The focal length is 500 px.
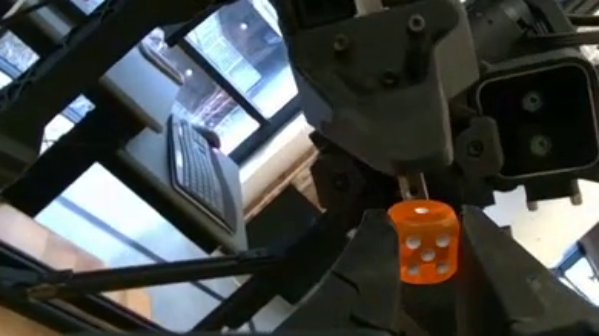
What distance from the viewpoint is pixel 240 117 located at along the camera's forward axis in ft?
11.57

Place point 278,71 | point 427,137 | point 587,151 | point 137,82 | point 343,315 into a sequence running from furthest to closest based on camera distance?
1. point 278,71
2. point 137,82
3. point 587,151
4. point 427,137
5. point 343,315

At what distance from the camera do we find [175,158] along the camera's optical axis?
3.733 feet

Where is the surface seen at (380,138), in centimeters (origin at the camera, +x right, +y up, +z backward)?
(2.8, 1.0, -17.1)

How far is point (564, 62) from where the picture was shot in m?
0.20

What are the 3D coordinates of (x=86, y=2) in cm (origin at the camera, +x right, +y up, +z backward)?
(-40.0, 31.6, -98.2)

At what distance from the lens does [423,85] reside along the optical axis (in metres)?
0.17

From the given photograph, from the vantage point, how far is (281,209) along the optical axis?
349.0 cm

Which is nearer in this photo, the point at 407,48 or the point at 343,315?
the point at 343,315

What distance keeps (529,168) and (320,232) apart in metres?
0.47

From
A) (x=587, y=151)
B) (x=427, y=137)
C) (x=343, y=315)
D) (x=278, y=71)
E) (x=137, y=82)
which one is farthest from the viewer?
(x=278, y=71)

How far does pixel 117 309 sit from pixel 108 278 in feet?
0.32

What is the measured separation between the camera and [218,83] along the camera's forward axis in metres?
3.42

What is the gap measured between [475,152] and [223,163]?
130.1 centimetres

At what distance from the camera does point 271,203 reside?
3.51m

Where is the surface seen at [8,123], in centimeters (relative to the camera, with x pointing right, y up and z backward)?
(-27.7, 4.4, -51.1)

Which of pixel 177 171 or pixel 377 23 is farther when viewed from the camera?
pixel 177 171

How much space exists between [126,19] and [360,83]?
1.270ft

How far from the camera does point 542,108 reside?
0.689 feet

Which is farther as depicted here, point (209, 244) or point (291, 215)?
point (291, 215)

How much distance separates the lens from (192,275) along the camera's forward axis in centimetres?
64.4

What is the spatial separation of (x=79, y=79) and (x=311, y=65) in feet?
1.31

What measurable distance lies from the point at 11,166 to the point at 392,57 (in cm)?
46.3
